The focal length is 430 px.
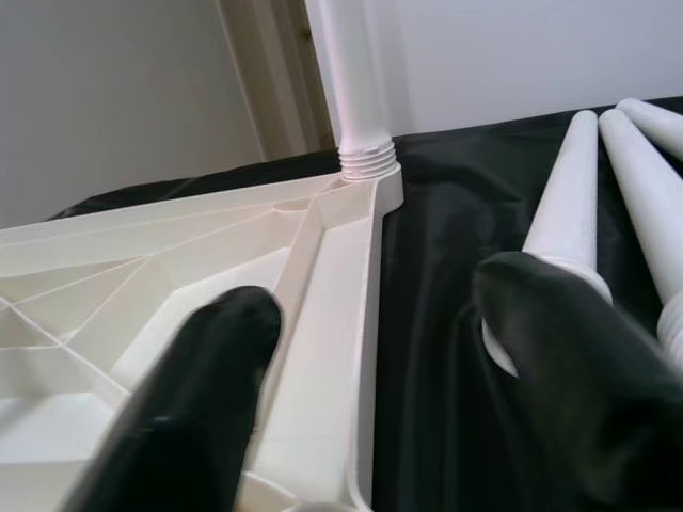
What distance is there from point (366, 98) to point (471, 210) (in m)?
0.122

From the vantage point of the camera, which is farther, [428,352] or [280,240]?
[280,240]

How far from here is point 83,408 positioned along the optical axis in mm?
210

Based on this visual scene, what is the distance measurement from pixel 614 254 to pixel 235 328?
0.237 m

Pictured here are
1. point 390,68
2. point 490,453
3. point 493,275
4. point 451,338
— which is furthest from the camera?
point 390,68

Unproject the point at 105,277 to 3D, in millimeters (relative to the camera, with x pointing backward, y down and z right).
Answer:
(-305, 19, -168)

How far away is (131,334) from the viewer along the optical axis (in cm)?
26.2

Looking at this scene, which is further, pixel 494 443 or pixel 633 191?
pixel 633 191

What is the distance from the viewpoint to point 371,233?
28.8 cm

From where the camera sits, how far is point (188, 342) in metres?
0.071

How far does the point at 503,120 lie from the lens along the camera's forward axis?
541 mm

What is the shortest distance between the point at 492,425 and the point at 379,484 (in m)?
0.047

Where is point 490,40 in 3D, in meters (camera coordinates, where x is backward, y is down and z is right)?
(-0.515, -0.251, 0.177)

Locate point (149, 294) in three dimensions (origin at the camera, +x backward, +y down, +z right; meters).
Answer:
(-0.305, 0.031, -0.136)

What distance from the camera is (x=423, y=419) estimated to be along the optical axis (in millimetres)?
169

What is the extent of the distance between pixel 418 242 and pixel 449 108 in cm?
30.8

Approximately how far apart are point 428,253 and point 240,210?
6.45 inches

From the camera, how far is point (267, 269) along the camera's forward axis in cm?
32.3

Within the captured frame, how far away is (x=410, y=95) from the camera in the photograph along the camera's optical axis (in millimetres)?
560

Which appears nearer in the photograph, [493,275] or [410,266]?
[493,275]

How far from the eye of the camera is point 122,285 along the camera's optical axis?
289 millimetres

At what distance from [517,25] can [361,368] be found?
0.497 m

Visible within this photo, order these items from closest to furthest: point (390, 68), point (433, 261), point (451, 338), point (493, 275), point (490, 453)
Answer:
point (493, 275) < point (490, 453) < point (451, 338) < point (433, 261) < point (390, 68)
